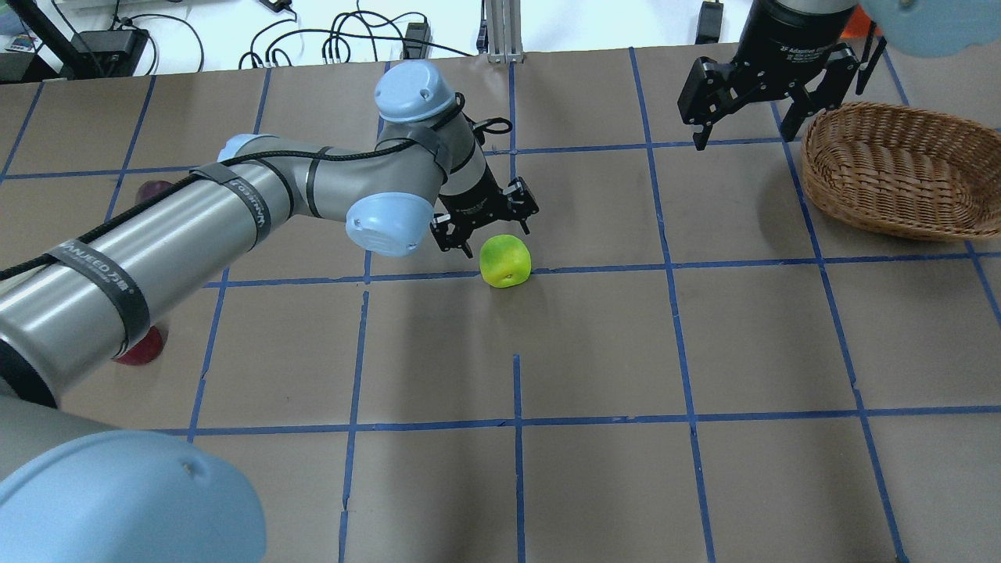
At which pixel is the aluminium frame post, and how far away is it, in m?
(504, 16), 0.967 m
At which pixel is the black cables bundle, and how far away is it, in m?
(335, 39), 1.189 m
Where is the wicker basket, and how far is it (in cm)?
(910, 173), 90.1 cm
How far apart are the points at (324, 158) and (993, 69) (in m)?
1.193
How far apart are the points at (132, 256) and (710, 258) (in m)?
0.770
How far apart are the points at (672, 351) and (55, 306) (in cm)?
72.2
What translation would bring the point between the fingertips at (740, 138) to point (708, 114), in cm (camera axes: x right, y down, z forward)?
-5.3, -1.0, -4.9
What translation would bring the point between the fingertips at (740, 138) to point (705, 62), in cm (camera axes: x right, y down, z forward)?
-6.9, -4.6, -8.6
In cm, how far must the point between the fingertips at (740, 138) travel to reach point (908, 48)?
28.6
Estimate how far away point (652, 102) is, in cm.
100.7
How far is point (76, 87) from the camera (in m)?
1.115
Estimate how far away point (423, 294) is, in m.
0.874
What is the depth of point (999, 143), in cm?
86.5
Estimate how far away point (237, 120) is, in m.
1.047
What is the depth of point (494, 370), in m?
0.821
